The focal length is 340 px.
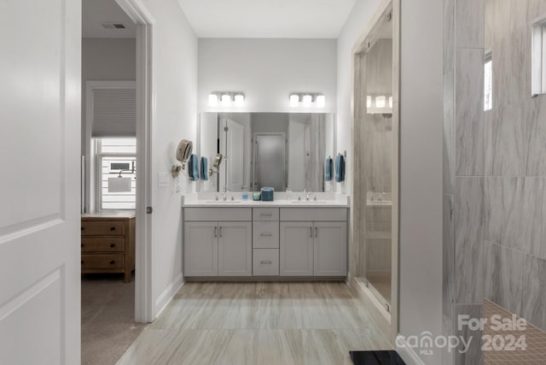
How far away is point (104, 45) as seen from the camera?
400 cm

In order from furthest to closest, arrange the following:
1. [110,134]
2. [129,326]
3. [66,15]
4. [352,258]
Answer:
[110,134], [352,258], [129,326], [66,15]

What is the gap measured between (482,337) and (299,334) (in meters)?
1.23

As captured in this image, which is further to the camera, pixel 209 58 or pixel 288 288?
pixel 209 58

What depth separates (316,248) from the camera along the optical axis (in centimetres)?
361

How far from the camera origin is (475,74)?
151 cm

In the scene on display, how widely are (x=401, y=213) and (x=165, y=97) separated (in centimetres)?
212

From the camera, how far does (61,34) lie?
1337 millimetres

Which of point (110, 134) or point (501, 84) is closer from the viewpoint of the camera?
point (501, 84)

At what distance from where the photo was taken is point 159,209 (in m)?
2.78

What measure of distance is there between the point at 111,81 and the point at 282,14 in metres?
2.15

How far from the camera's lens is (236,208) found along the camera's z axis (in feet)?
11.8

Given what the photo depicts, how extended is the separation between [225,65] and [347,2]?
1603 millimetres

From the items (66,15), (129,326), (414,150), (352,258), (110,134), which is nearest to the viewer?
(66,15)

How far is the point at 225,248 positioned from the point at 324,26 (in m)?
2.69

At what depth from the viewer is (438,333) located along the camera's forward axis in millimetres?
1638

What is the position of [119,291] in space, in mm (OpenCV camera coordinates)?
(-1482, 1051, 3258)

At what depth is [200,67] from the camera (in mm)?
4156

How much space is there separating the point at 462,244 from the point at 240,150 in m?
3.01

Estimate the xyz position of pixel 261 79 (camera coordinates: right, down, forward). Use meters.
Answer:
(-0.14, -1.27, 4.19)

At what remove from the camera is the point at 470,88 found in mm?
1509

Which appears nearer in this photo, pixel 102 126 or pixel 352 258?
pixel 352 258

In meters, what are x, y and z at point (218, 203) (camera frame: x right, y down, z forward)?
(-0.61, 0.23, 3.80)
